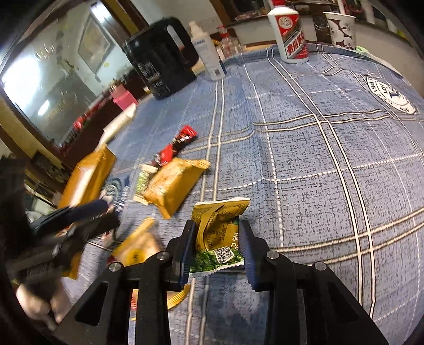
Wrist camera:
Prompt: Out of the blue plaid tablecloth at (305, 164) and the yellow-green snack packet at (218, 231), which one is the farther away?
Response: blue plaid tablecloth

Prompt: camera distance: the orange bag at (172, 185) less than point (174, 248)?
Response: no

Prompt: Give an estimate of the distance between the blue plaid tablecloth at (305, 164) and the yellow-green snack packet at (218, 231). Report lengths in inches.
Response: 4.4

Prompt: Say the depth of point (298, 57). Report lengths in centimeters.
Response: 26.7

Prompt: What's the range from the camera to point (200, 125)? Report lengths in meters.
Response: 0.263

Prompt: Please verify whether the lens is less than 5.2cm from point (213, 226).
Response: no

